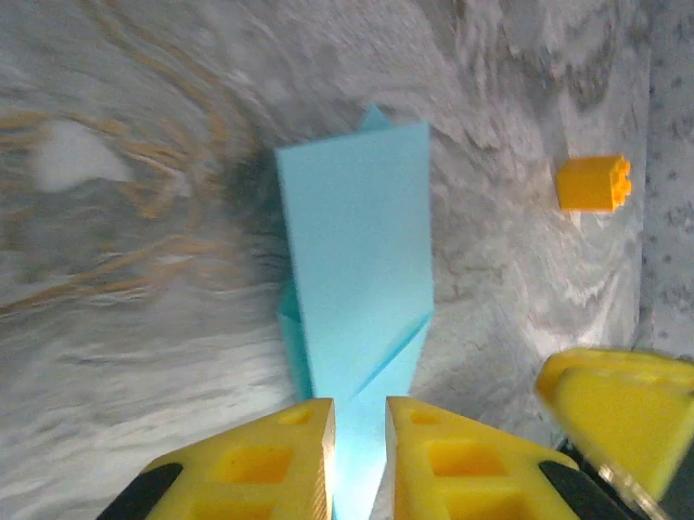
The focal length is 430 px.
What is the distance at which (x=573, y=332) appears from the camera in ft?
1.276

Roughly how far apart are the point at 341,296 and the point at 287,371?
0.121 ft

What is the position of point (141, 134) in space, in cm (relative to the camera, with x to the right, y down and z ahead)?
(-6.1, -3.6, 12.2)

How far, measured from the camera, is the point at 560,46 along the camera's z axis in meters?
0.310

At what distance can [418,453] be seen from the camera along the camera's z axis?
66 millimetres

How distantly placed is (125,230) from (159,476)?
0.082 meters

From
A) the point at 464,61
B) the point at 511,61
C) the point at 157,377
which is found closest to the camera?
the point at 157,377

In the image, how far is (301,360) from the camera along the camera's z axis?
0.167 m

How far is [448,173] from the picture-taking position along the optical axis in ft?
0.750

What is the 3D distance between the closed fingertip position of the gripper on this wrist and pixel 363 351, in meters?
0.086

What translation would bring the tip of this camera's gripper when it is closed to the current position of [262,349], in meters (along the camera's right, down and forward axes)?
(-0.035, -0.002, 0.065)

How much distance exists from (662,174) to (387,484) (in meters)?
0.573

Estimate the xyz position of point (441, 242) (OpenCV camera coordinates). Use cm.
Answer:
(4.8, -1.0, 23.1)

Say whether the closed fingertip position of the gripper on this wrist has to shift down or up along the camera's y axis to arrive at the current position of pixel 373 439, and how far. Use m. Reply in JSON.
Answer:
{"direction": "down", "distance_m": 0.046}

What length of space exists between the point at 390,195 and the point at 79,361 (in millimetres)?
124

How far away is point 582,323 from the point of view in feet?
1.331

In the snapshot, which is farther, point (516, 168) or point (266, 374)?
point (516, 168)

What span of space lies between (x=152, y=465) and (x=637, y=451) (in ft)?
0.446

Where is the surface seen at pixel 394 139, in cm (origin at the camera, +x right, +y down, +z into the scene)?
(1.7, -5.0, 17.5)

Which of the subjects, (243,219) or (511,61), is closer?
(243,219)

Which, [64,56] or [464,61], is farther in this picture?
[464,61]

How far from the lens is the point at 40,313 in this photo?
0.360 ft

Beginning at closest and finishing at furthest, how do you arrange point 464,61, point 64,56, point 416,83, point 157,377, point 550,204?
1. point 64,56
2. point 157,377
3. point 416,83
4. point 464,61
5. point 550,204

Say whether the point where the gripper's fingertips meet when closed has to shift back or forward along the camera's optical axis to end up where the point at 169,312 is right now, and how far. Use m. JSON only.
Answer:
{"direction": "forward", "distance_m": 0.040}

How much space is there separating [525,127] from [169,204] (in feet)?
0.794

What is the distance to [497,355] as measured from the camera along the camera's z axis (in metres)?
0.290

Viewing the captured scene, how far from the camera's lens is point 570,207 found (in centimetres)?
33.2
